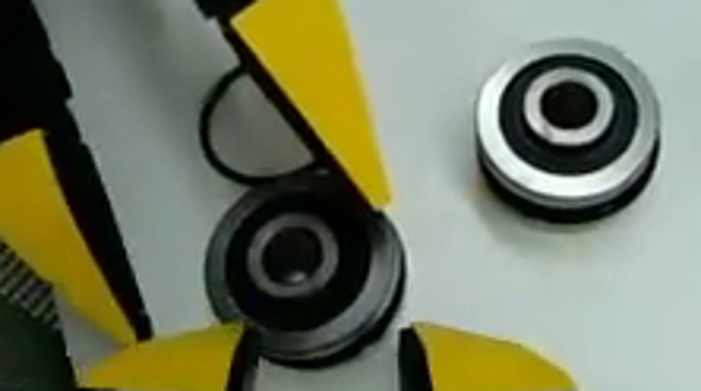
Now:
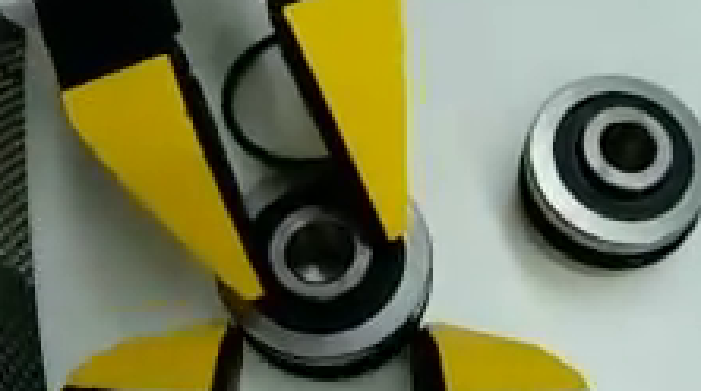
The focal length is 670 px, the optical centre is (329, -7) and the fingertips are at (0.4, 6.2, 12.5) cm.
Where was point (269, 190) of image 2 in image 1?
[246, 206]
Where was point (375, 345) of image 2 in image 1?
[355, 332]
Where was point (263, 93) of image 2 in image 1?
[233, 114]
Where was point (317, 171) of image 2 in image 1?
[286, 182]
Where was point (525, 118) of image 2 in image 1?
[472, 91]
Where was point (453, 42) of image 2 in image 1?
[398, 34]
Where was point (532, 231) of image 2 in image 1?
[491, 198]
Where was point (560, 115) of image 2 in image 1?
[503, 85]
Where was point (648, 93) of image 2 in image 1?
[585, 50]
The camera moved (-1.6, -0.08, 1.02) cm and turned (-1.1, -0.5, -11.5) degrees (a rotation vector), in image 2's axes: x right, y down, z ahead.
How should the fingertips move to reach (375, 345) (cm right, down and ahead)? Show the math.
Same point in image 1: (355, 332)
Lens distortion: too large to triangulate
Estimated depth ~ 11.0 cm
Right of the camera ~ 0.8 cm
Down from the camera ~ 6.4 cm
Offset = (right, down, depth) - fingertips = (0.8, 6.4, 11.0) - (0.4, 6.2, 12.5) = (0.4, 0.2, -1.5) cm
Would closing now pinch that exact spot? yes
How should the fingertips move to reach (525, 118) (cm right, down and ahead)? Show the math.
Same point in image 1: (472, 91)
Lens distortion: too large to triangulate
Estimated depth ~ 15.5 cm
Right of the camera ~ 4.7 cm
Down from the camera ~ 3.0 cm
Offset = (right, down, depth) - fingertips = (4.7, 3.0, 15.5) - (0.4, 6.2, 12.5) = (4.3, -3.2, 3.0) cm
Would closing now pinch that exact spot? no
